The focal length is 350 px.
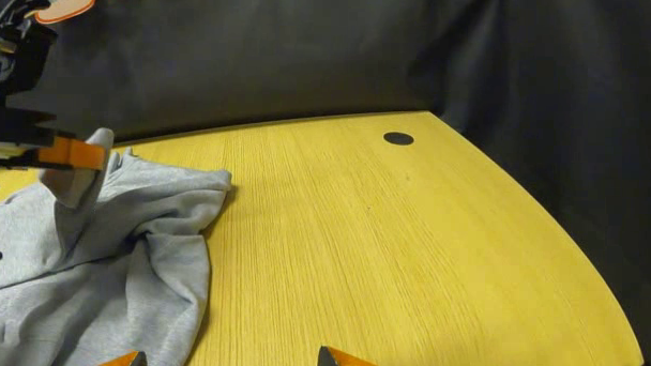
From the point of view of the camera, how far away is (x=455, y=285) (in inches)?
12.56

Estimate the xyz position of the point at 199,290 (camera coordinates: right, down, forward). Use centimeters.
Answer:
(-11.4, 11.5, 29.0)

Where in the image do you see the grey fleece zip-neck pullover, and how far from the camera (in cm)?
(78, 281), 27.9 cm

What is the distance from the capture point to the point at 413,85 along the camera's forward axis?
2.375ft

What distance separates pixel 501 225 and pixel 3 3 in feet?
3.08

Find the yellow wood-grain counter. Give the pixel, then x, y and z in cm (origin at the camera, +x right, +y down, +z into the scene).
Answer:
(399, 269), at (8.0, 9.6, 33.8)

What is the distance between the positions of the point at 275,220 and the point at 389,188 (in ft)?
0.55

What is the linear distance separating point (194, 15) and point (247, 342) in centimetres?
61.0

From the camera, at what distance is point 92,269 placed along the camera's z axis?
0.30 m

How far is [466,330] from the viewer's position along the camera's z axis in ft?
0.89

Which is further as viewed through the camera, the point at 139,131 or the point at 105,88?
the point at 139,131

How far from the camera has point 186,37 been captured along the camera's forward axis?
556 mm

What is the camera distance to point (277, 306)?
292 mm

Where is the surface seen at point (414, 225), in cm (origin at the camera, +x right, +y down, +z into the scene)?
(11.0, 5.4, 40.2)

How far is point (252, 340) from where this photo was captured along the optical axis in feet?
0.84

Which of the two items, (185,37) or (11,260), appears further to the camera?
(185,37)

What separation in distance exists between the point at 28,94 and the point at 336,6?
662 mm

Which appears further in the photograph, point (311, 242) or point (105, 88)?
point (105, 88)

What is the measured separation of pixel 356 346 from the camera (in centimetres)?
25.7
